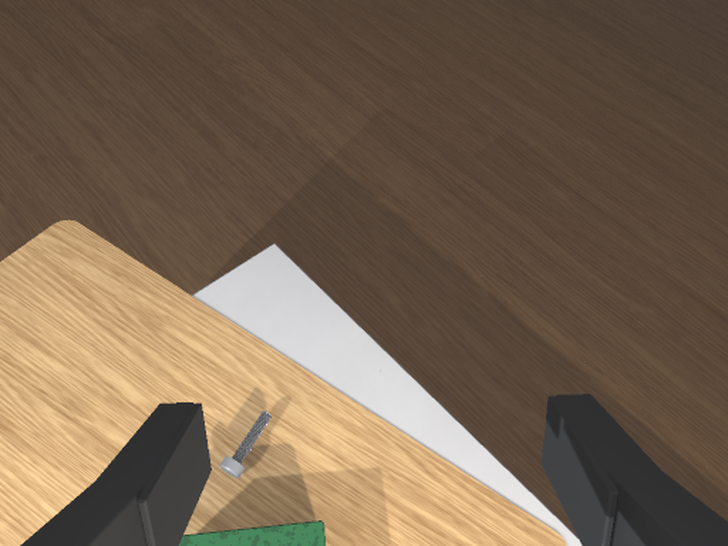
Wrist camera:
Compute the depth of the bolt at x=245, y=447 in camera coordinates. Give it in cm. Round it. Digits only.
40

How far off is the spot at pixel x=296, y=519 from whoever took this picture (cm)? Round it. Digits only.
39

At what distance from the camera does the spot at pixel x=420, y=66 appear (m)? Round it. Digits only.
1.86

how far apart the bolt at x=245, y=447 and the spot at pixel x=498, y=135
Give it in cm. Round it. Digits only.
156

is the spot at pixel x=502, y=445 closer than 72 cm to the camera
no

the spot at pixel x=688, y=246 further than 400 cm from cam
no

